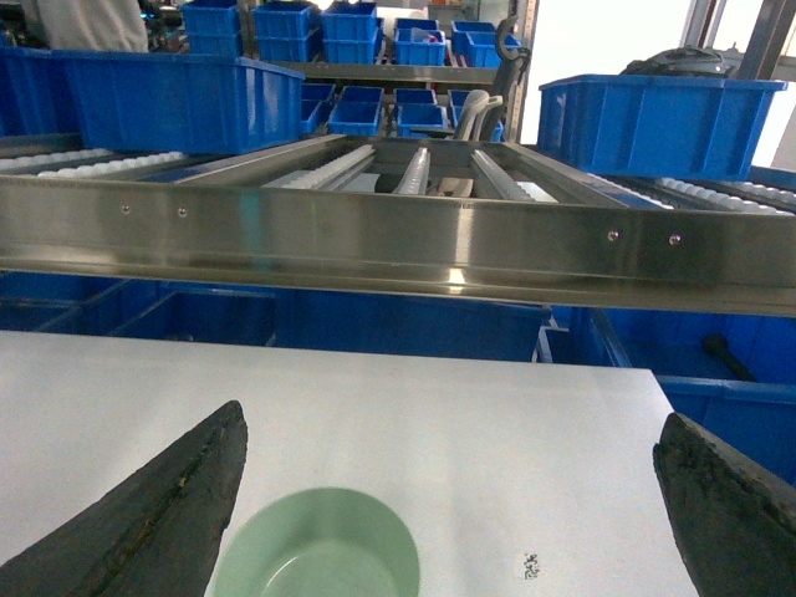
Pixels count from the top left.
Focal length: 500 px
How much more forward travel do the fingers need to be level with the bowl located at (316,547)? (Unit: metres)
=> 0.137 m
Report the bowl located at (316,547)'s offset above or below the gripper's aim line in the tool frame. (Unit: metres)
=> 0.246 m down
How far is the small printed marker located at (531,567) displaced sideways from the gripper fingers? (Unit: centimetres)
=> 7.3 cm right
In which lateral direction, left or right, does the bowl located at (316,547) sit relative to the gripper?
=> Left
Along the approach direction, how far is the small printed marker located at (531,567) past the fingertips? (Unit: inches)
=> 5.1 in
